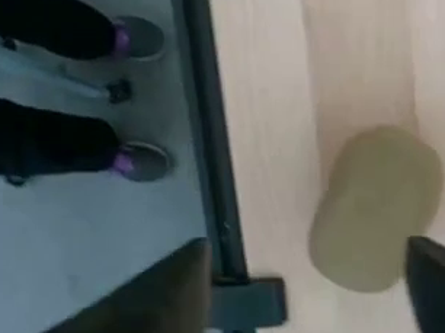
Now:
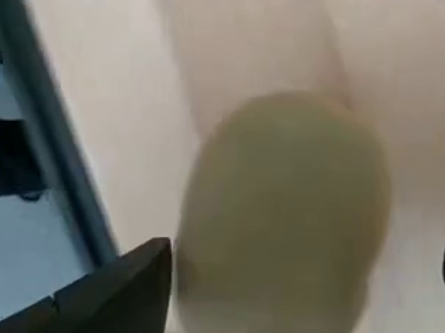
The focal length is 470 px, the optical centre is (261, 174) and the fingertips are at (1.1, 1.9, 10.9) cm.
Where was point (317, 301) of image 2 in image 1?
[390, 249]
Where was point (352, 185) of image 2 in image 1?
[419, 188]
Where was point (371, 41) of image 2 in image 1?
[435, 98]
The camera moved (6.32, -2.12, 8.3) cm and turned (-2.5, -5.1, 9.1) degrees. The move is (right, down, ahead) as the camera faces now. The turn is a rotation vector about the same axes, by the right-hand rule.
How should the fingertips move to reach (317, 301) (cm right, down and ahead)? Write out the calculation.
In image 1: (390, 249)
Lens distortion: small
Corrected for the turn = (390, 249) rotated by (2.5, 5.1, -9.1) degrees = (444, 205)
Parallax in x = 444 − 317 = 127 px
Pixels from centre = 444 − 261 = 183 px
Depth = (focal length × move right − pixels from centre × move ahead) ÷ parallax = (470 × 6.32 − 183 × 8.3) ÷ 127 = (2970.4 − 1518.9) ÷ 127 = 1451.5 ÷ 127 = 11.4 cm
Right of the camera = (x − centre x) × depth ÷ focal length = (317 − 261) × 11.4 ÷ 470 = 1.4 cm
Down from the camera = (y − centre y) × depth ÷ focal length = (301 − 174) × 11.4 ÷ 470 = 3.1 cm
From the fingertips = (right, down, depth) − fingertips = (1.4, 3.1, 11.4) − (1.1, 1.9, 10.9) = (0.3, 1.2, 0.5) cm
If I closed now, would that point be between the fingertips? maybe
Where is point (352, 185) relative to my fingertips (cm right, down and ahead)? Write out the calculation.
In image 1: (419, 188)
Lens distortion: small
Corrected for the turn = (419, 188) rotated by (2.5, 5.1, -9.1) degrees = (466, 138)
Parallax in x = 466 − 352 = 114 px
Pixels from centre = 466 − 261 = 205 px
Depth = (focal length × move right − pixels from centre × move ahead) ÷ parallax = (470 × 6.32 − 205 × 8.3) ÷ 114 = (2970.4 − 1701.5) ÷ 114 = 1268.9 ÷ 114 = 11.1 cm
Right of the camera = (x − centre x) × depth ÷ focal length = (352 − 261) × 11.1 ÷ 470 = 2.1 cm
Down from the camera = (y − centre y) × depth ÷ focal length = (185 − 174) × 11.1 ÷ 470 = 0.3 cm
From the fingertips = (right, down, depth) − fingertips = (2.1, 0.3, 11.1) − (1.1, 1.9, 10.9) = (1.0, -1.6, 0.2) cm
If I closed now, would that point be between the fingertips? maybe
